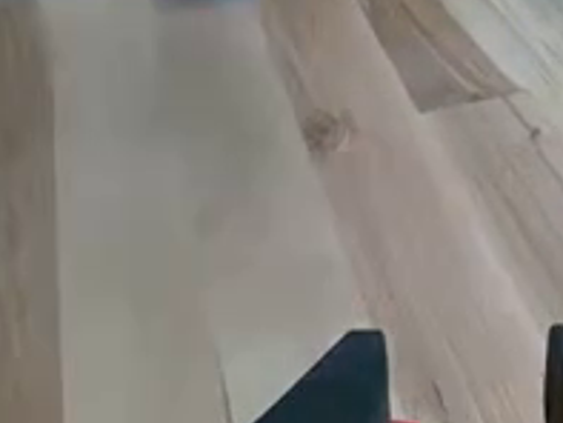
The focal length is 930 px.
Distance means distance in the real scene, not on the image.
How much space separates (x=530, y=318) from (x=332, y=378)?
18.1 centimetres

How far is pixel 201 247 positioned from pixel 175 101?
0.275 ft

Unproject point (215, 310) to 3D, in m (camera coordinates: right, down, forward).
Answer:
(-0.019, 0.029, 0.277)

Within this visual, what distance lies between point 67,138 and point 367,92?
0.367 ft

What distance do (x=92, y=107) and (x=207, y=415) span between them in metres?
0.158

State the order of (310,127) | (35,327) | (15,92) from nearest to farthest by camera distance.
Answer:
(35,327)
(310,127)
(15,92)

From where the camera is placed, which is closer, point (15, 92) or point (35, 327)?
point (35, 327)

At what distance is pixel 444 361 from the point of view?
0.251 metres

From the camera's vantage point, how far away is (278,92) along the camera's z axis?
1.174 feet

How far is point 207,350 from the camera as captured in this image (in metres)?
0.265

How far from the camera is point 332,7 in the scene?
0.402 metres

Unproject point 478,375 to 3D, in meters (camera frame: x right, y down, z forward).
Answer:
(0.053, 0.044, 0.246)

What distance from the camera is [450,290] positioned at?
271mm

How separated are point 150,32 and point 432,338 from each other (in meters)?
0.206

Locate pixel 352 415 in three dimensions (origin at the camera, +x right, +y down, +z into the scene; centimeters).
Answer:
(0.6, 1.8, 8.2)

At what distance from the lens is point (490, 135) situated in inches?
12.70

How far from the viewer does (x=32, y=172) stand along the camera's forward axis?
13.32 inches

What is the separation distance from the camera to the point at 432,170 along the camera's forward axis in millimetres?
313

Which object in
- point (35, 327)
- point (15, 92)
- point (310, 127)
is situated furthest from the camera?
point (15, 92)

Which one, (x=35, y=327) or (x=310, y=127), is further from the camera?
(x=310, y=127)

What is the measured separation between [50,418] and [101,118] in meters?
0.137

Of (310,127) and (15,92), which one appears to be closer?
(310,127)

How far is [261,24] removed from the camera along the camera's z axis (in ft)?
1.307
